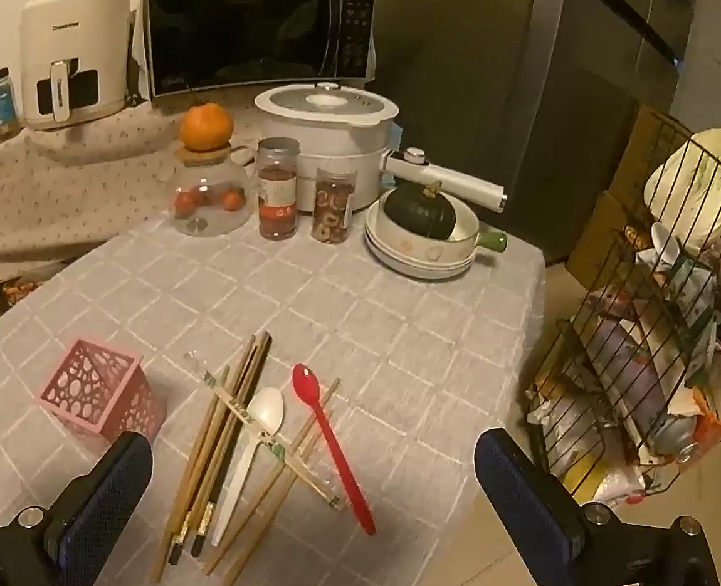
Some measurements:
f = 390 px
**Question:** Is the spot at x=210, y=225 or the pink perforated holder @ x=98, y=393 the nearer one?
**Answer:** the pink perforated holder @ x=98, y=393

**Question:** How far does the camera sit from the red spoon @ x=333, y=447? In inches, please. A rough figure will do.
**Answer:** about 14 inches

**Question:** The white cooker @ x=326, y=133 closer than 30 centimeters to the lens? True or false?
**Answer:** false

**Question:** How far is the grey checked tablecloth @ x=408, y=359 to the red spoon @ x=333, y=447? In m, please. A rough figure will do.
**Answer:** about 0.15 meters

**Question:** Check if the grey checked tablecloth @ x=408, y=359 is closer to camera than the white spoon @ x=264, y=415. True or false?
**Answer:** false

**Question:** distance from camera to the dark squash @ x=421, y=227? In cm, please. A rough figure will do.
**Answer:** about 51 centimeters

